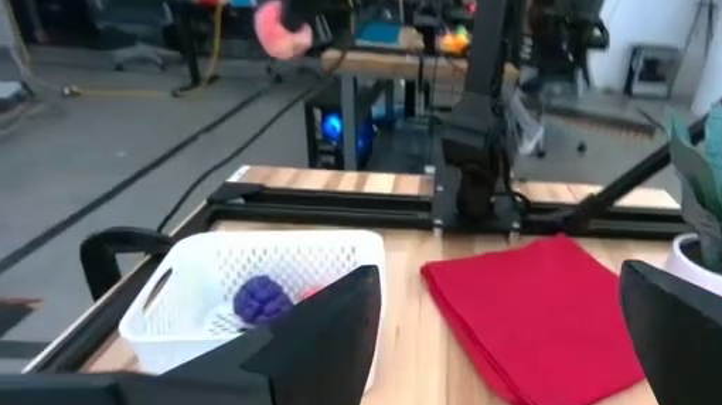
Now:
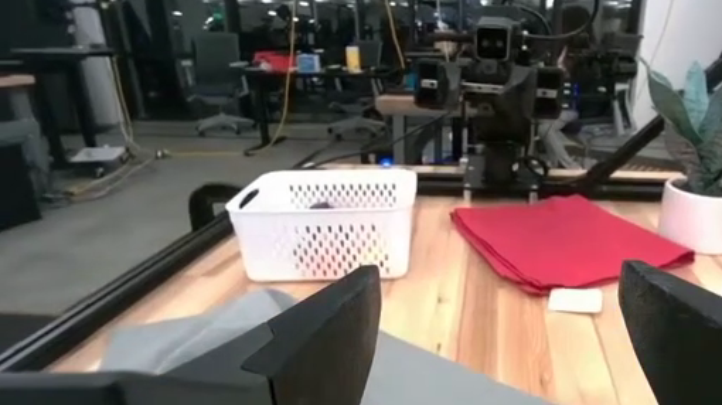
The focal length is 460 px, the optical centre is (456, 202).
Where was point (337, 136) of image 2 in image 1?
[277, 77]
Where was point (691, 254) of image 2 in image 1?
hidden
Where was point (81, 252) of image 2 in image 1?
out of view
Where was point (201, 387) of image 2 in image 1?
on the gripper
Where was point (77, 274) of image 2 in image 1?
out of view
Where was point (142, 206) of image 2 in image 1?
[48, 155]
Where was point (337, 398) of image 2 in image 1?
on the gripper
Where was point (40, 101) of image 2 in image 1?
out of view
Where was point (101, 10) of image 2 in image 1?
out of view
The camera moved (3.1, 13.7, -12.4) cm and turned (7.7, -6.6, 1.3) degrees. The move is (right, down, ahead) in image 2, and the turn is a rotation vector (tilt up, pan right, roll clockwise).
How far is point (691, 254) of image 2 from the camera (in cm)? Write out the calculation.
Same point in image 1: hidden, so can't triangulate
Estimated depth ~ 53.4 cm
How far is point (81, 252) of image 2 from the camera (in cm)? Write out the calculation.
Same point in image 1: out of view, so can't triangulate
Estimated depth ~ 250.0 cm
